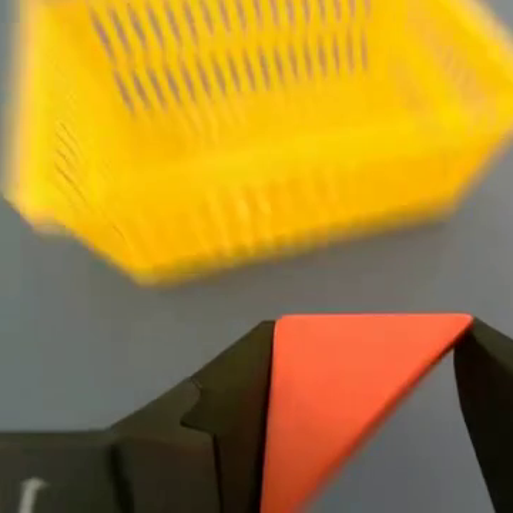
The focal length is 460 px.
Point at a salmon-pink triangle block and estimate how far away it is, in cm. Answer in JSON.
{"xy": [352, 361], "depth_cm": 8.8}
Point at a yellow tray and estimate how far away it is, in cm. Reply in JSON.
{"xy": [241, 130], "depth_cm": 20.7}
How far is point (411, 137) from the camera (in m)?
0.13
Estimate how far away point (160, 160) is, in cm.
19.5
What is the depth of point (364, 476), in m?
0.13
